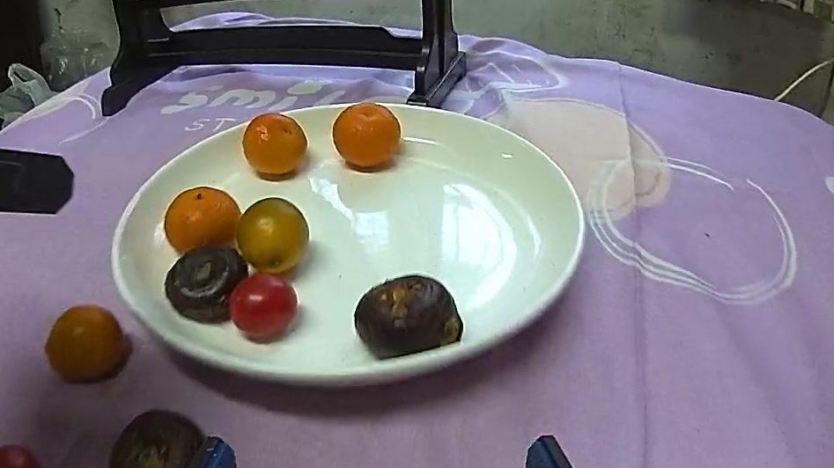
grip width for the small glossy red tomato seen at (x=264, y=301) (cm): 3.1
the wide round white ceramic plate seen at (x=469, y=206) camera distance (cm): 32.7
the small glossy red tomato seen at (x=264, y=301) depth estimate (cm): 23.8
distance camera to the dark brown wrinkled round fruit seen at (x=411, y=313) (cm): 22.2
